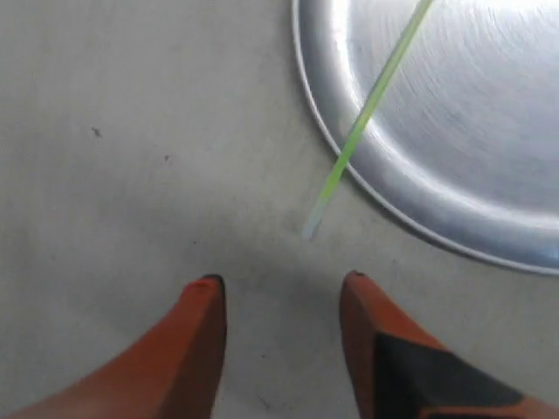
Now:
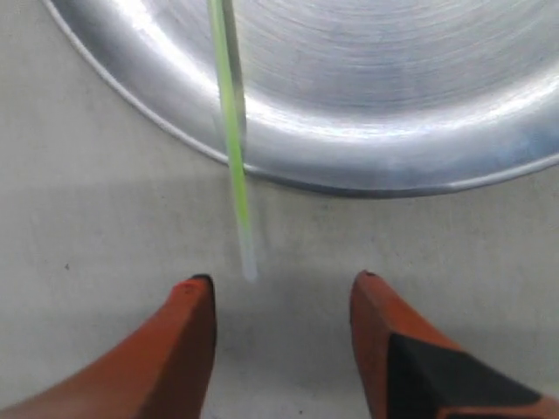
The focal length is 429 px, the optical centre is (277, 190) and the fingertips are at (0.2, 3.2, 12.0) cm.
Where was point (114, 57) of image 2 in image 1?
[310, 49]
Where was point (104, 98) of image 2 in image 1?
[277, 65]
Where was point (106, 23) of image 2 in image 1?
[319, 25]
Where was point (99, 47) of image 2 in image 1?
[305, 37]
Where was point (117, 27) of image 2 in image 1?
[323, 31]
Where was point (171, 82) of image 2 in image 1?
[333, 85]
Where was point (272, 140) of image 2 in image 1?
[368, 155]
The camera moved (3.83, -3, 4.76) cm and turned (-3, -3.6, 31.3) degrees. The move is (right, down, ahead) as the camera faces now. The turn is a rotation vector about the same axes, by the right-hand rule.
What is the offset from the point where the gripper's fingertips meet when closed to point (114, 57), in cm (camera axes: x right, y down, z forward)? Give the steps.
In image 1: (310, 49)
Lens distortion: small
Without the rotation = (310, 49) rotated by (3, 3.6, -31.3) degrees = (251, 21)
Parallax in x = 251 - 114 = 137 px
Pixels from centre = 251 - 277 = -26 px
Depth = (focal length · move right - pixels from centre · move ahead) / parallax = (429 · 3.83 - (-26) · 4.76) / 137 = (1643.07 - (-123.76)) / 137 = 1766.83 / 137 = 12.9 cm
Right of the camera = (x - centre x) · depth / focal length = (114 - 277) · 12.9 / 429 = -4.9 cm
Down from the camera = (y - centre y) · depth / focal length = (57 - 190) · 12.9 / 429 = -4.0 cm
From the fingertips = (right, down, depth) - fingertips = (-4.9, -4.0, 12.9) - (0.2, 3.2, 12.0) = (-5.1, -7.2, 0.9) cm
If I closed now, would that point be between the fingertips? no
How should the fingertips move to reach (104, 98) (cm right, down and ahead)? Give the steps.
In image 1: (277, 65)
Lens distortion: small
Without the rotation = (277, 65) rotated by (3, 3.6, -31.3) degrees = (231, 53)
Parallax in x = 231 - 104 = 127 px
Pixels from centre = 231 - 277 = -46 px
Depth = (focal length · move right - pixels from centre · move ahead) / parallax = (429 · 3.83 - (-46) · 4.76) / 127 = (1643.07 - (-218.96)) / 127 = 1862.03 / 127 = 14.7 cm
Right of the camera = (x - centre x) · depth / focal length = (104 - 277) · 14.7 / 429 = -5.9 cm
Down from the camera = (y - centre y) · depth / focal length = (98 - 190) · 14.7 / 429 = -3.2 cm
From the fingertips = (right, down, depth) - fingertips = (-5.9, -3.2, 14.7) - (0.2, 3.2, 12.0) = (-6.1, -6.4, 2.7) cm
If I closed now, would that point be between the fingertips? no
